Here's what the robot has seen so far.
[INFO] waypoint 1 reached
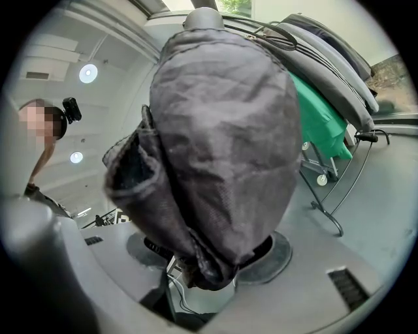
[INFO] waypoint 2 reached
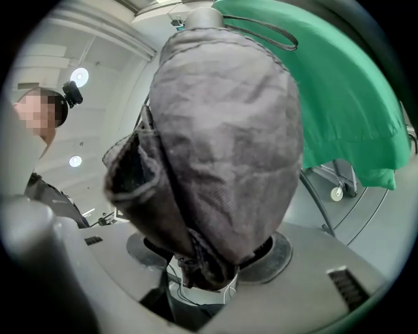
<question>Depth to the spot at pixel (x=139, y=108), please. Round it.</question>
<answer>2.4 m</answer>
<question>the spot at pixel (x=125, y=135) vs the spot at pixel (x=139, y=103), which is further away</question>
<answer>The spot at pixel (x=125, y=135)</answer>
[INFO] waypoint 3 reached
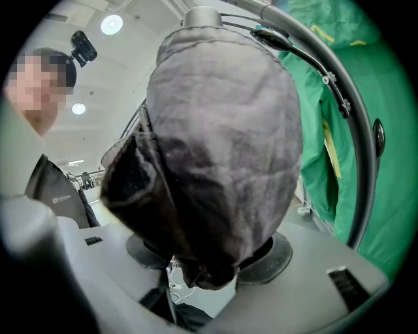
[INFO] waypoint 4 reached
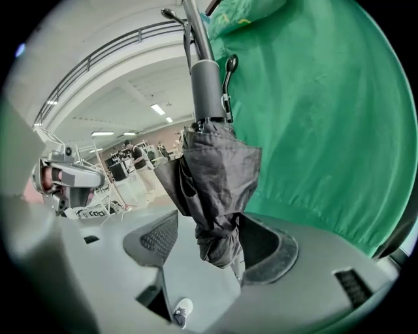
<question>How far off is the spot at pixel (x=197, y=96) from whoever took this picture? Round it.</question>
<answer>0.1 m</answer>
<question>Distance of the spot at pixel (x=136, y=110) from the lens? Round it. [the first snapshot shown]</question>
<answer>2.7 m</answer>
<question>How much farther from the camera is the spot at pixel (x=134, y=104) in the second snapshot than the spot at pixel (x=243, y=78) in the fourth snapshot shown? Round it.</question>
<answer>2.3 m</answer>
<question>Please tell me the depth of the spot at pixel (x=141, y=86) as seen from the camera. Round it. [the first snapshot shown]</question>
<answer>2.5 m</answer>
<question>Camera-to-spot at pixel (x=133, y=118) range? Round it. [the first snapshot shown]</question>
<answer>2.8 m</answer>
